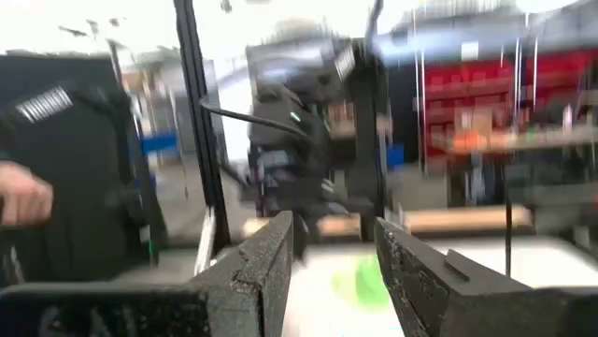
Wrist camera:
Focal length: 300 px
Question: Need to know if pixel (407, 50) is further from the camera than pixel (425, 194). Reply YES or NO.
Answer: YES

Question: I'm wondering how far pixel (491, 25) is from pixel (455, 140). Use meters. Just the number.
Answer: 2.15

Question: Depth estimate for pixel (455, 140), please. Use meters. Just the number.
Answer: 2.82

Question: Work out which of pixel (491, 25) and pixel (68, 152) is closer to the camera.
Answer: pixel (68, 152)

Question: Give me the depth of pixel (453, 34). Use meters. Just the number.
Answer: 3.89

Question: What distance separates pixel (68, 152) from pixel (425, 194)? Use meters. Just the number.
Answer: 3.13

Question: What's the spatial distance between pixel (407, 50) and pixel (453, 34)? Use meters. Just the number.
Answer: 0.63

